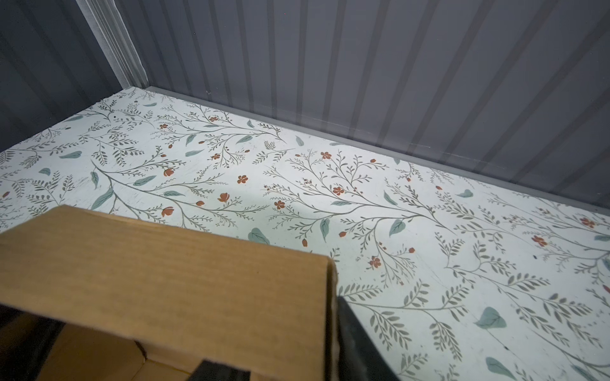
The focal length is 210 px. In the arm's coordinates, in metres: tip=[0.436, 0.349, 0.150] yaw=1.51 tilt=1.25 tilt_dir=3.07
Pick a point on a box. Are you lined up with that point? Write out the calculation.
Box: pixel (233, 302)
Going straight down, the gripper lands at: (287, 361)
Error right in the picture ≈ -0.021 m
Error up in the picture ≈ -0.005 m (measured in the arm's xy plane; from this camera angle, the point appears above the landing spot)
Picture right, in the arm's axes = (cos(yaw), sin(yaw)) = (cos(1.51), sin(1.51)) = (0.061, 0.998)
Picture up, in the arm's axes = (-sin(yaw), cos(yaw)) = (-0.998, 0.061)
Move = error right × picture right + error up × picture up = -0.021 × (0.061, 0.998) + (-0.005) × (-0.998, 0.061) = (0.004, -0.021) m
New position = tip + move = (0.436, 0.349) + (0.004, -0.021) = (0.440, 0.328) m
Distance to move = √(0.004² + (-0.021)²) = 0.021 m
Lined up (within 0.02 m)? 0.021 ≥ 0.02, so no
